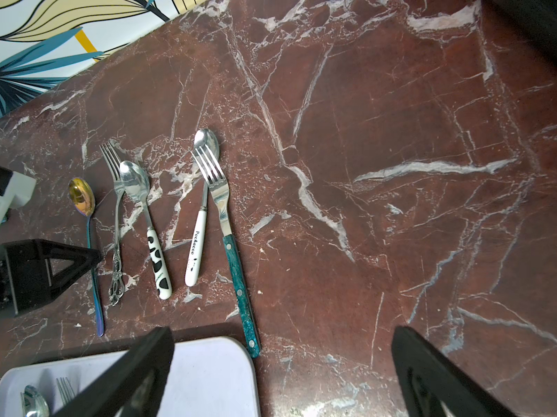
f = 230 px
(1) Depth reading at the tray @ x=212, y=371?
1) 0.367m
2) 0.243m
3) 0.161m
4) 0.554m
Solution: 2) 0.243m
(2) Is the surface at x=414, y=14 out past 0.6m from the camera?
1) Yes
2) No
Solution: 2) No
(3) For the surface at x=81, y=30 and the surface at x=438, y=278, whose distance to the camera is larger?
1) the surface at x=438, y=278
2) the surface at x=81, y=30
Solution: 2) the surface at x=81, y=30
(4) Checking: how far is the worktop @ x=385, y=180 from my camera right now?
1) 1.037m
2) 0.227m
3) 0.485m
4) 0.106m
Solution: 2) 0.227m
